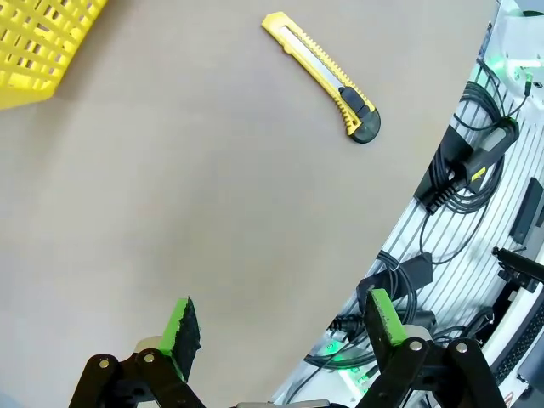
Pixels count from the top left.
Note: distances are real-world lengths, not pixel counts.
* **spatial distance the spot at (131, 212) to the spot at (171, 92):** 10.9 cm.
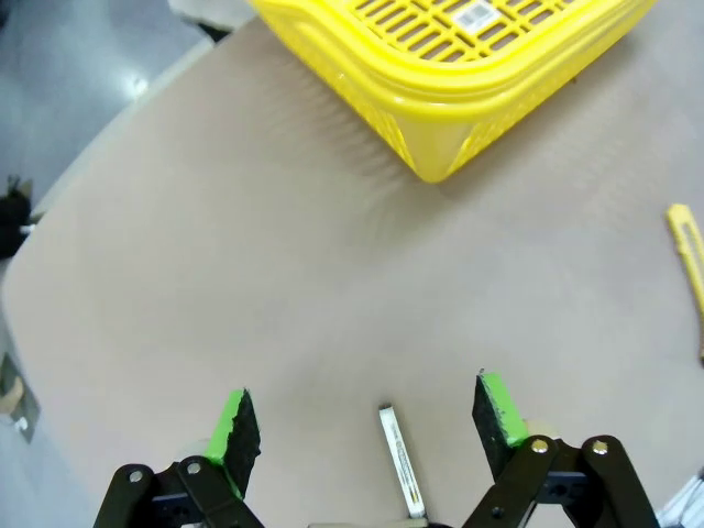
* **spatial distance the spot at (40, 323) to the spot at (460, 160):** 42.8 cm.
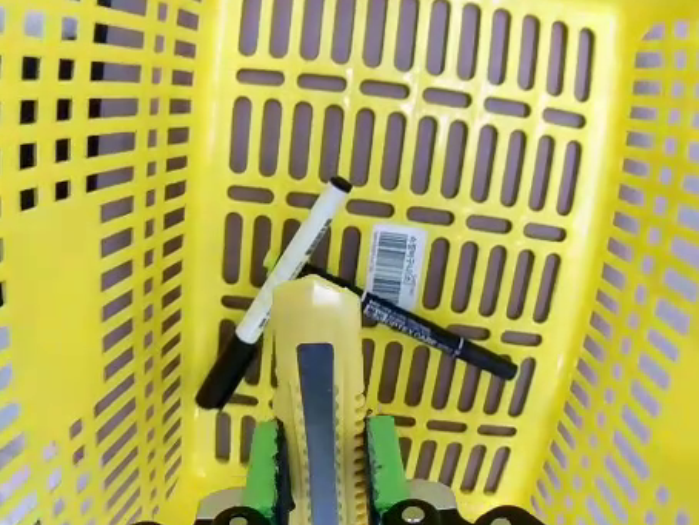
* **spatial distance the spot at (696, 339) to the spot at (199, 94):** 22.1 cm.
